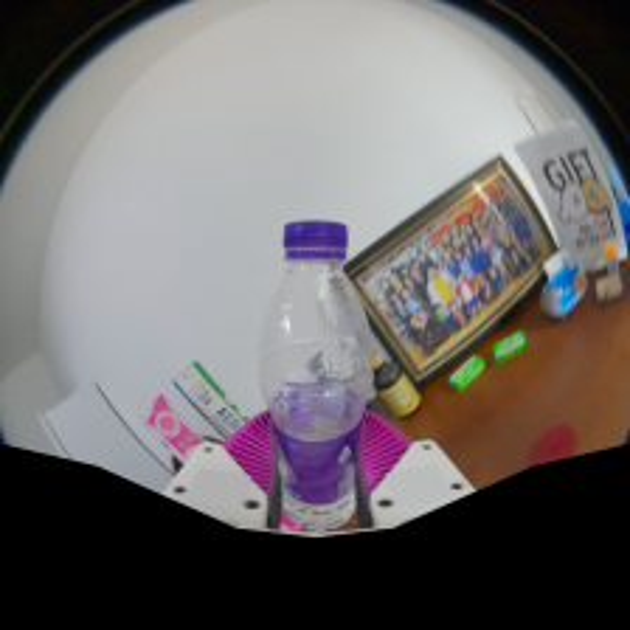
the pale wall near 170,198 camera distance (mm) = 578
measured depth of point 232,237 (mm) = 596
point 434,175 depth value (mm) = 500
